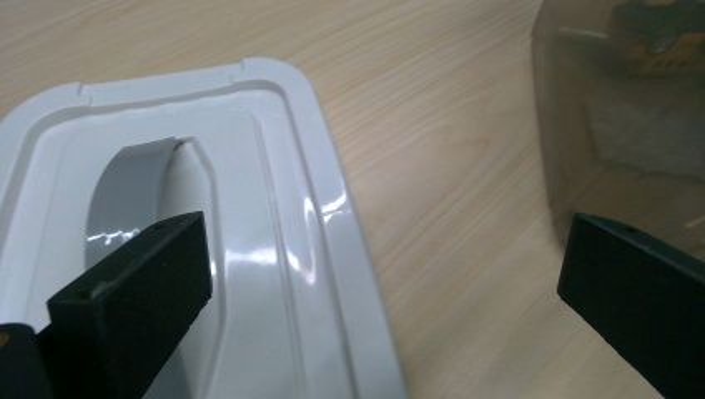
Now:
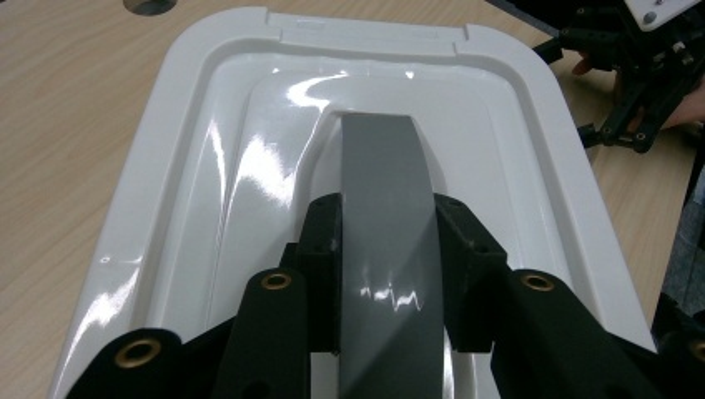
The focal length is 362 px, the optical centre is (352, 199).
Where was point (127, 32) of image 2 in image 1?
out of view
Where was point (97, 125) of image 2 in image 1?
out of view
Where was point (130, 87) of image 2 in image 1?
out of view
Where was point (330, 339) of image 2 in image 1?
out of view
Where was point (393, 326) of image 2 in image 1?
out of view
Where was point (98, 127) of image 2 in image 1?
out of view
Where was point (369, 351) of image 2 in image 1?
out of view
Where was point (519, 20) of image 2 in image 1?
out of view
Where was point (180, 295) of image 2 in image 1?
out of view
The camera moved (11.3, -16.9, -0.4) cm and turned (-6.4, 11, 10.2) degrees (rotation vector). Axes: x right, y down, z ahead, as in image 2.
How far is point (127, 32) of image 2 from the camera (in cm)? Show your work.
In image 1: out of view, so can't triangulate
Depth ≈ 33.2 cm
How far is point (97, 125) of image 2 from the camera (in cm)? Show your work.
In image 1: out of view, so can't triangulate
Depth ≈ 28.5 cm
